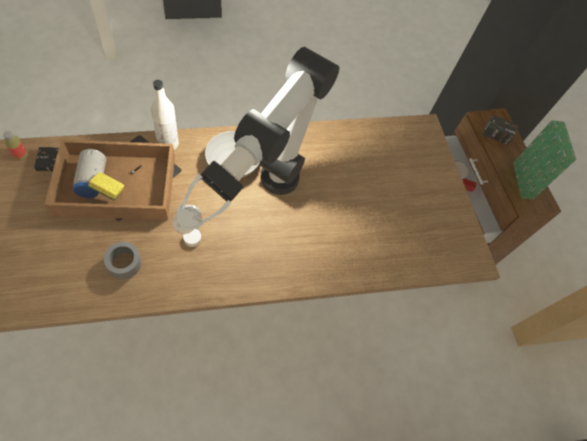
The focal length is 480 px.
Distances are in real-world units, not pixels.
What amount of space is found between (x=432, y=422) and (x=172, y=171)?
64.79 inches

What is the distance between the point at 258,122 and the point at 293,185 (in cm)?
43.6

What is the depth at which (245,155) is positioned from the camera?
123.8 centimetres

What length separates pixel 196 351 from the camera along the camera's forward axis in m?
2.254

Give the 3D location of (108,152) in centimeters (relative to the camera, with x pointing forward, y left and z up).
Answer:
(164.3, 65.4, 24.0)

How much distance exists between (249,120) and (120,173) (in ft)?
2.049

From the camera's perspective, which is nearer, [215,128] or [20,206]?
[20,206]

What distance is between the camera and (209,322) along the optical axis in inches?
91.72

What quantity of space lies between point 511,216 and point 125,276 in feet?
5.215

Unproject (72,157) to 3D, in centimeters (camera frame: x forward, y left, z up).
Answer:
(164.0, 78.2, 22.2)

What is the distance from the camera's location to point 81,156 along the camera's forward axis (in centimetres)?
155.5

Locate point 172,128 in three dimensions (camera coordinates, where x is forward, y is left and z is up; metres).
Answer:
(1.615, 0.418, 0.318)

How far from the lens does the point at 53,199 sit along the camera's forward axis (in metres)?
1.510

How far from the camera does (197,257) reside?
4.991ft

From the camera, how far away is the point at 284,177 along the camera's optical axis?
5.178 feet

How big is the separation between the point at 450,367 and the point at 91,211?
1825 millimetres

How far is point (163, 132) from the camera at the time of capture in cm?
161.1

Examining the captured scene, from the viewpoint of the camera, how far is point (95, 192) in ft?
5.046

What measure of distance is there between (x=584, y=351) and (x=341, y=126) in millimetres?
1768
